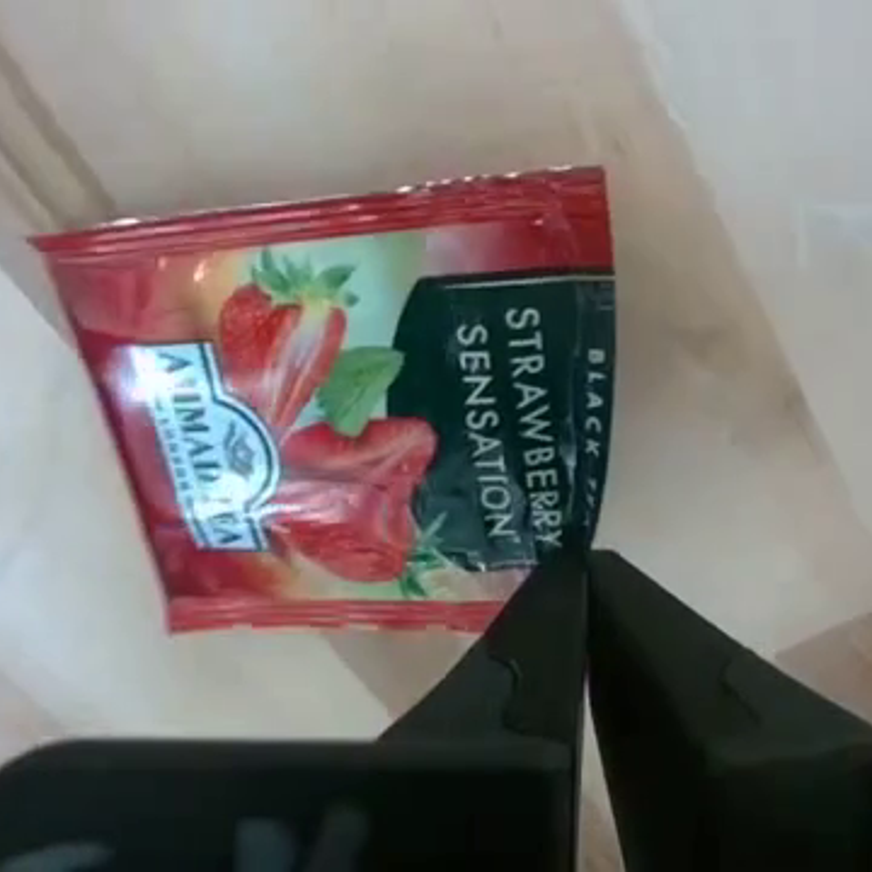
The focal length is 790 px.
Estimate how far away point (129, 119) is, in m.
0.100
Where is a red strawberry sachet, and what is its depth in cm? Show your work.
Pixel: (362, 415)
Edge pixels: (120, 449), (608, 385)
Apparent span = sqrt((608 - 120)^2 + (449 - 385)^2) = 492 px
Real span: about 6.8 cm
Distance = focal length * real span / apparent span = 790 * 6.8 / 492 = 10.9 cm
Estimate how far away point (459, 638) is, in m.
0.132
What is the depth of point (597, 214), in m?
0.096
